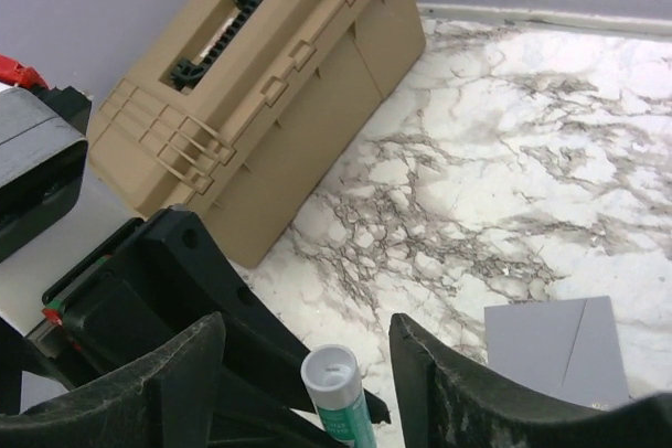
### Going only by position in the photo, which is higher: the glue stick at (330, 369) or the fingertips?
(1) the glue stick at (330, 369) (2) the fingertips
(2)

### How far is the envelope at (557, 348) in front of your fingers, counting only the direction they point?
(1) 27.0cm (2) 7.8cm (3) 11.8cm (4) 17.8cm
(3)

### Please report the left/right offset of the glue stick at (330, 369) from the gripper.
Right: 0.9cm.

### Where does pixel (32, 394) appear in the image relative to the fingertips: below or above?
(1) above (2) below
(2)

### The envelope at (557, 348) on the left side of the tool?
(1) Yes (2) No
(2)

